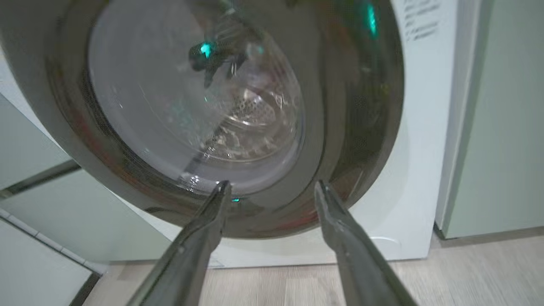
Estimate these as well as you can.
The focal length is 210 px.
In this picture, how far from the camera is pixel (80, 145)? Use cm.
32.4 centimeters

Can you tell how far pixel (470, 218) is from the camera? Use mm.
373 millimeters

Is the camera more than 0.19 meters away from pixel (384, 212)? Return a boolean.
true

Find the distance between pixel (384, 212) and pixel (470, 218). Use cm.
17.3 centimeters

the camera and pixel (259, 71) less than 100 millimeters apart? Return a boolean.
false

